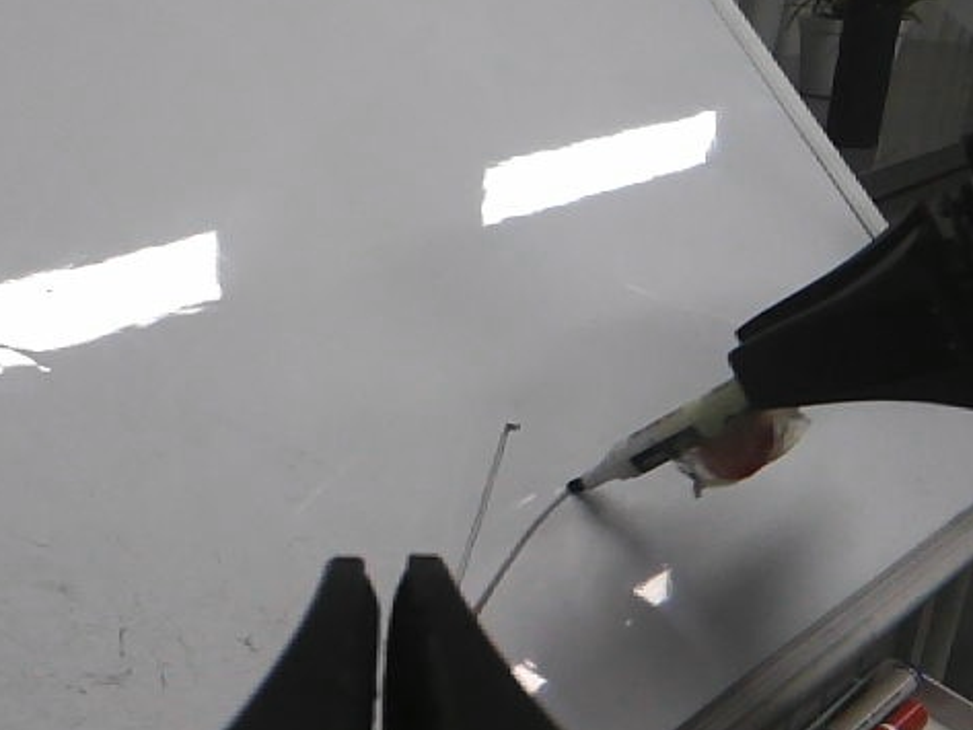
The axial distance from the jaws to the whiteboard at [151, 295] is 226mm.
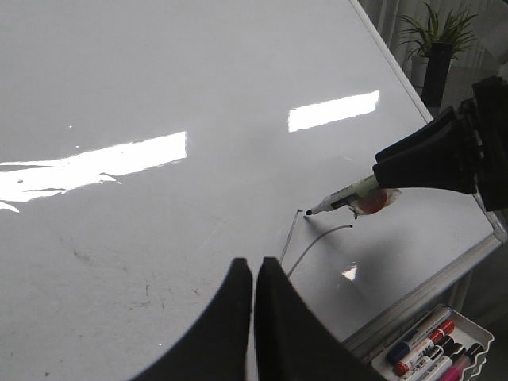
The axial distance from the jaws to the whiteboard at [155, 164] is 215mm.
